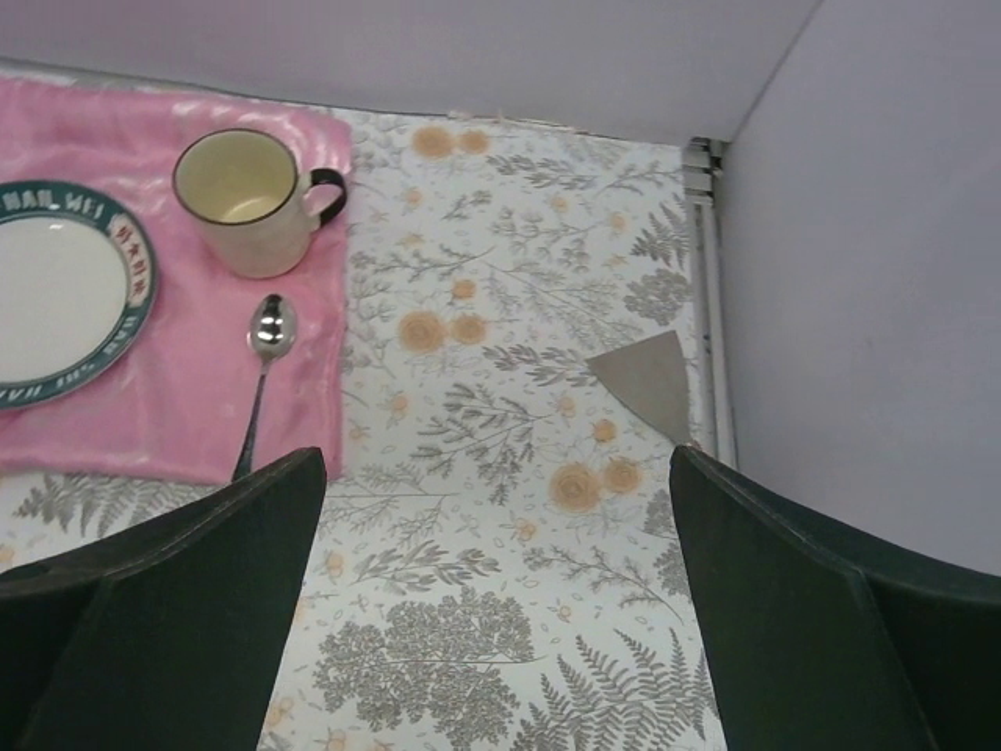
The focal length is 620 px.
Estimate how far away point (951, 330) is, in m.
0.333
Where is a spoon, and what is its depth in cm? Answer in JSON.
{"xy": [272, 324], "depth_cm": 48.9}
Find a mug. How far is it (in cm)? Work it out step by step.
Position in the image: (238, 180)
Opposite edges: (210, 244), (289, 149)
Size in pixels = √((289 - 210)² + (244 - 149)²) = 124 px
True size ≈ 9.4 cm
Distance from the camera = focal length × true size / size in pixels = 620 × 9.4 / 124 = 47.0 cm
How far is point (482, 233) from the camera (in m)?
0.564
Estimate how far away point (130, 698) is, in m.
0.072
